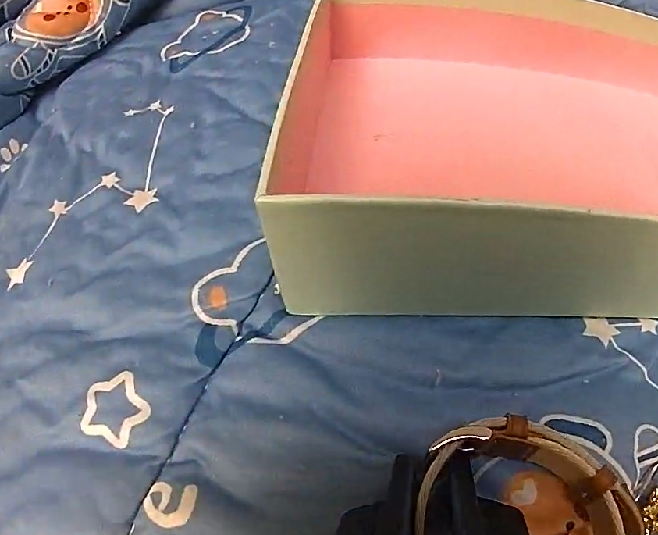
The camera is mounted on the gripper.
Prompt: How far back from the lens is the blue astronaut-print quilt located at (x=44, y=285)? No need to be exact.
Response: 148 millimetres

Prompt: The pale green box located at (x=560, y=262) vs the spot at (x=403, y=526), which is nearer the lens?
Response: the spot at (x=403, y=526)

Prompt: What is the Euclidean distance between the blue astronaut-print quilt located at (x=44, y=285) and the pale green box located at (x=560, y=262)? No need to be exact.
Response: 163 millimetres

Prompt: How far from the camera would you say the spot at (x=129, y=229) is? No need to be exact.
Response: 162 millimetres

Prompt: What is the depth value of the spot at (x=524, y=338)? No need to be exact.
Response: 131 millimetres

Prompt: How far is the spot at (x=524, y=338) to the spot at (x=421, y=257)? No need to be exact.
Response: 44 millimetres

